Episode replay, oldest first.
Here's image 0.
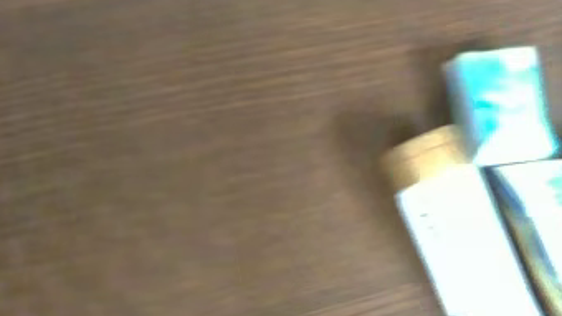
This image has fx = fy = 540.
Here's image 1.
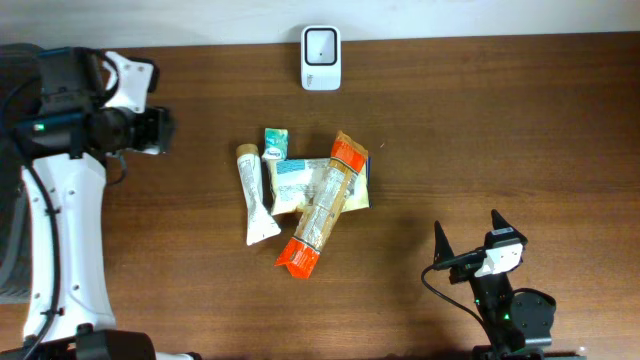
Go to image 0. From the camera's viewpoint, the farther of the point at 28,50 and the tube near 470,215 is the point at 28,50.
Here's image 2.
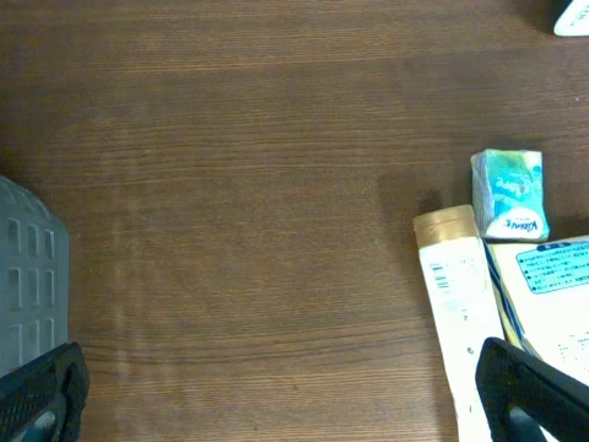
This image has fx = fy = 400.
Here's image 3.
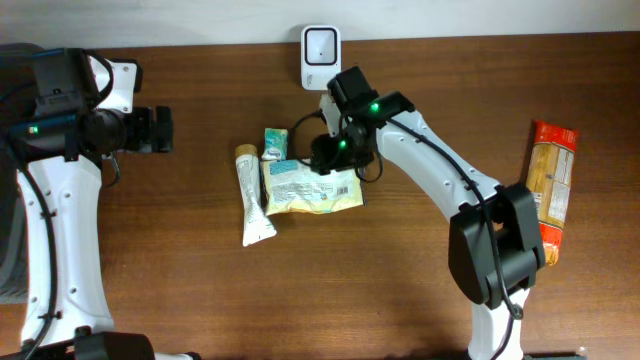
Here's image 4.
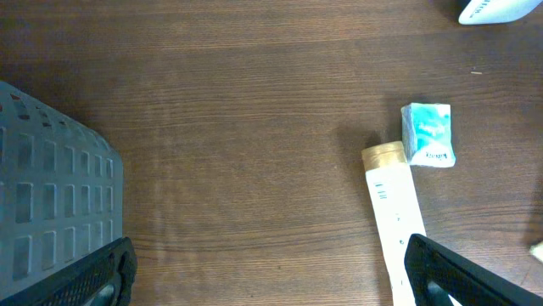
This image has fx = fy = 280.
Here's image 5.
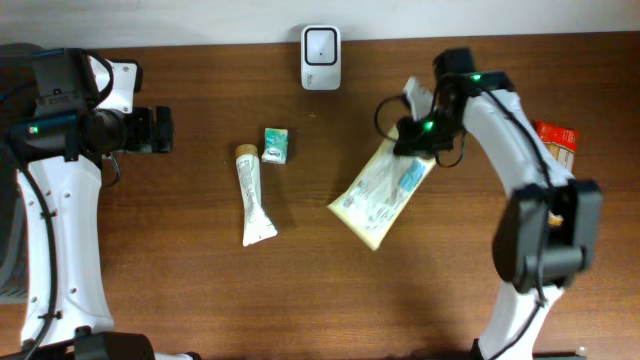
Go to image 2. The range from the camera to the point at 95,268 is 35.2 cm.
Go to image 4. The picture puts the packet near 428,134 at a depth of 32.0 cm.
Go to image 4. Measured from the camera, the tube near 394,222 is 30.3 cm away.
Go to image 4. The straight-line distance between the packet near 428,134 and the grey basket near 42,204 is 37.5 cm.
